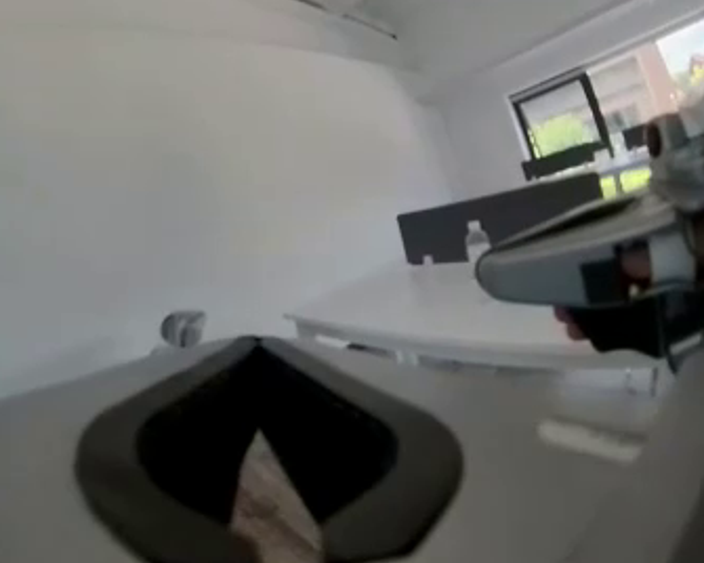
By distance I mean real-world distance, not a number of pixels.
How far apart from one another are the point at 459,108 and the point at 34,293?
168.70 inches

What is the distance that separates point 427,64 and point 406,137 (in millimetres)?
1275

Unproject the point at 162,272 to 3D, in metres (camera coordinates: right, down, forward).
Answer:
(-0.902, -0.003, 1.379)

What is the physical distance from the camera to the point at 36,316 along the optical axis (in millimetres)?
958

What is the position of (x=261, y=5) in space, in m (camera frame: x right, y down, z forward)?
(-0.611, -2.303, 1.926)

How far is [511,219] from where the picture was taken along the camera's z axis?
3.496 ft

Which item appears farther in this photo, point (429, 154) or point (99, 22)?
point (429, 154)

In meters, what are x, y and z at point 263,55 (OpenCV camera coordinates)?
(-0.538, -1.576, 1.787)

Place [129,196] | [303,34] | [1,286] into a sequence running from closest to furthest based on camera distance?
1. [1,286]
2. [129,196]
3. [303,34]

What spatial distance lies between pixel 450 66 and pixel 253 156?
2.872m

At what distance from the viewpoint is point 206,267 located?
1.555 meters

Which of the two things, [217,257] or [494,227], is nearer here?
[494,227]

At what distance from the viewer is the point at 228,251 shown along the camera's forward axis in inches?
64.65

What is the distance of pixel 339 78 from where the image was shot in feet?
7.702

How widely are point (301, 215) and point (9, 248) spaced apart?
5.412ft

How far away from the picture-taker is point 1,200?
2.553 feet

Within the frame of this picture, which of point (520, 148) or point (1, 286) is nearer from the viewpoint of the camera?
point (1, 286)

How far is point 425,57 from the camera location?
3329 mm

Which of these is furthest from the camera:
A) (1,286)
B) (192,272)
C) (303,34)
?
(303,34)

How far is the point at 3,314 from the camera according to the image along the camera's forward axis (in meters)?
0.847

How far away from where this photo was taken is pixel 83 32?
0.904 m

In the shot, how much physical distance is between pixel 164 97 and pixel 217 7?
1.104 m

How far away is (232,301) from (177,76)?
1361mm
